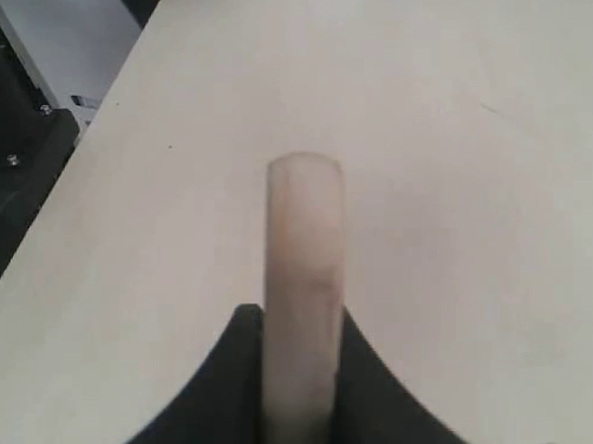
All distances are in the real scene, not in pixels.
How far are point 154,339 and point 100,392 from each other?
0.124ft

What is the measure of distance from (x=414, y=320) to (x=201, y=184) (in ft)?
0.647

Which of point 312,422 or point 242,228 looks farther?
point 242,228

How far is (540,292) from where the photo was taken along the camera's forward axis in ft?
1.015

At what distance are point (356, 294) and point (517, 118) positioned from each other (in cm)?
19.4

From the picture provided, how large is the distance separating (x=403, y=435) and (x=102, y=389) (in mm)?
272

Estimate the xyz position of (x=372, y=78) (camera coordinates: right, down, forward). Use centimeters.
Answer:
(6.6, -12.5, 50.1)

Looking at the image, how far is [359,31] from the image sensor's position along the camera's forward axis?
575mm

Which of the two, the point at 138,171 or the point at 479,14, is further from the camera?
the point at 479,14

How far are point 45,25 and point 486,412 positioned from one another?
128.9 centimetres

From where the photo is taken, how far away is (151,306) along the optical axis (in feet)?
1.152

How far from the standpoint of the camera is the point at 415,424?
7.8 centimetres

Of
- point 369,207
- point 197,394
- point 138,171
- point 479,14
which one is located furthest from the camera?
point 479,14

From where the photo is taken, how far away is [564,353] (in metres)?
0.282

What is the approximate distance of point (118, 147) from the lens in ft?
1.622

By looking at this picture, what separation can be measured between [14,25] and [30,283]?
3.581 ft

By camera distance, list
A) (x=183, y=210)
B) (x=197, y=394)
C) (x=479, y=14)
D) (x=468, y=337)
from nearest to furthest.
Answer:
(x=197, y=394)
(x=468, y=337)
(x=183, y=210)
(x=479, y=14)

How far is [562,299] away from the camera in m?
0.304

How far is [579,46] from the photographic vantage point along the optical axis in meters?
0.477

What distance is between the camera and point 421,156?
0.409 metres

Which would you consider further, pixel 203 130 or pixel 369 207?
pixel 203 130

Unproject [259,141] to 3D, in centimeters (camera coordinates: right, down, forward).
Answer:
(-3.0, -6.5, 46.1)

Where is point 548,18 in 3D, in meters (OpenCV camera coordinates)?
(0.227, -0.184, 0.522)
